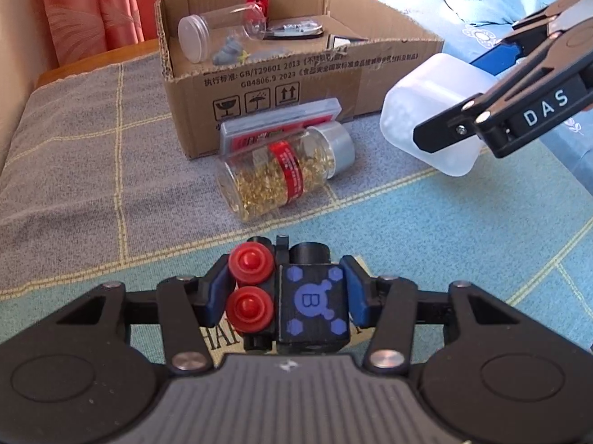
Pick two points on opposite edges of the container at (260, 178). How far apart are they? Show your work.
Real size: about 4.0 cm
Opposite edges: (275, 139), (299, 197)
Size in the image = sqrt((299 - 275)^2 + (197 - 139)^2) = 63 px
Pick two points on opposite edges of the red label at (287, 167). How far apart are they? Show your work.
Real size: about 3.8 cm
Opposite edges: (279, 141), (297, 197)
Size in the image = sqrt((297 - 279)^2 + (197 - 141)^2) = 59 px
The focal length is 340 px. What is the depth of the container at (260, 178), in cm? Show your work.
Distance = focal length * real size / size in the image = 340 * 4.0 / 63 = 21.6 cm
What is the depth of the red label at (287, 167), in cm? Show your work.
Distance = focal length * real size / size in the image = 340 * 3.8 / 59 = 21.9 cm
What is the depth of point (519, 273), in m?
0.196
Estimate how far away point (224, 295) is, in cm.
11.3
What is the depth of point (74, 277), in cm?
18.6
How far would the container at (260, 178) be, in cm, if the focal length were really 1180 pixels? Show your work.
Distance = focal length * real size / size in the image = 1180 * 4.0 / 63 = 74.9 cm
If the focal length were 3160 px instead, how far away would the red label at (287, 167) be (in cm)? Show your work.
Distance = focal length * real size / size in the image = 3160 * 3.8 / 59 = 203.5 cm
